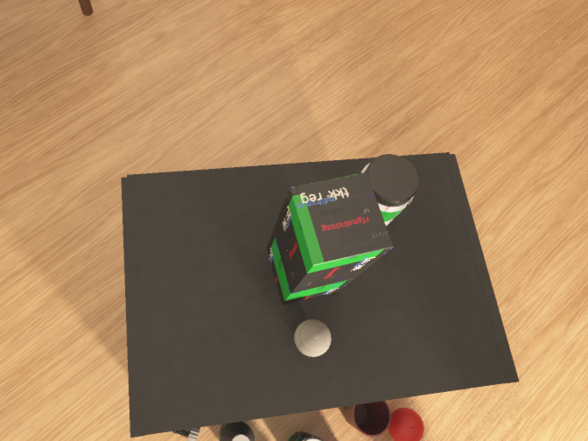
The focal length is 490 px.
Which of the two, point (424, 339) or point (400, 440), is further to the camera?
point (400, 440)

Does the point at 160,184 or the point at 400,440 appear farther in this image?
the point at 400,440

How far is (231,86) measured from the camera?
1245 mm

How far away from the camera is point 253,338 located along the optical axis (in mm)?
584

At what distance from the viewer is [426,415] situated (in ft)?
3.442

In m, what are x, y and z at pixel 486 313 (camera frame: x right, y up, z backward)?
(0.246, -0.120, -0.644)

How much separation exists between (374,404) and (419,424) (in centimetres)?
9.5

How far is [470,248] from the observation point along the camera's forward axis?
0.672m

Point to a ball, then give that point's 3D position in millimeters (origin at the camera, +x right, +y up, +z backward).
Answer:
(312, 338), at (21, -133, -554)

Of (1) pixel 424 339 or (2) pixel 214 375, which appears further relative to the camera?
(1) pixel 424 339

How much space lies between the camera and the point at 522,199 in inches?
49.97

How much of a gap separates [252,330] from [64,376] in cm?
58.0

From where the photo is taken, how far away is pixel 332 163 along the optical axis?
682 millimetres

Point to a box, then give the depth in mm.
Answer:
(326,237), 432 mm

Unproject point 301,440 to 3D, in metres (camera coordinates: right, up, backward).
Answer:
(0.013, -0.399, -0.887)

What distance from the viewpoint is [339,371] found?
588 millimetres

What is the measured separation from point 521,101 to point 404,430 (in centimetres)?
93.1

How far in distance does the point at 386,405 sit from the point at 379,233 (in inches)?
24.05

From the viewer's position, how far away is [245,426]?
2.767 ft

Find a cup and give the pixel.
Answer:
(368, 417)
